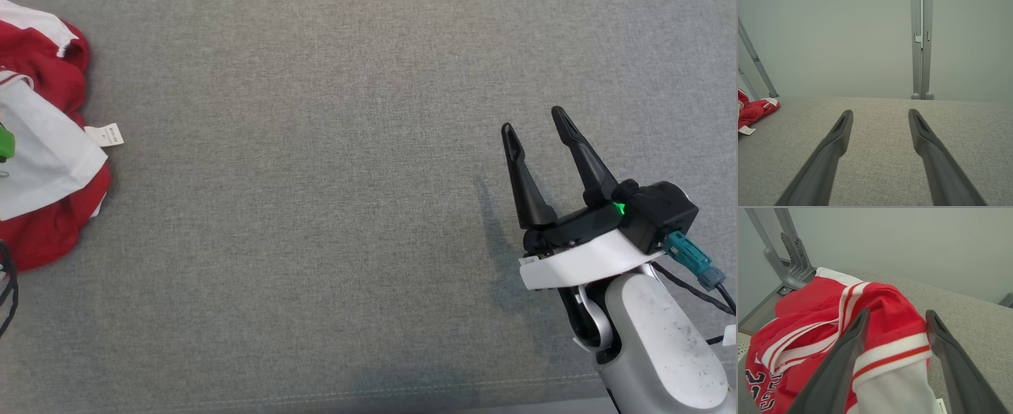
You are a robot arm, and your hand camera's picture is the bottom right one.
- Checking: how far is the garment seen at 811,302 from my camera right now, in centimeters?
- The camera is 23.4 cm from the garment seen at 811,302.
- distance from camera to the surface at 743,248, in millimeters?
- The depth is 451 mm.
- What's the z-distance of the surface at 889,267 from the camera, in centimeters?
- Approximately 53.3 cm.
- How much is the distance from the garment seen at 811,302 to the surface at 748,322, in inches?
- 19.0 in
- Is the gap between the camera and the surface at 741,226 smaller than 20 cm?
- No.
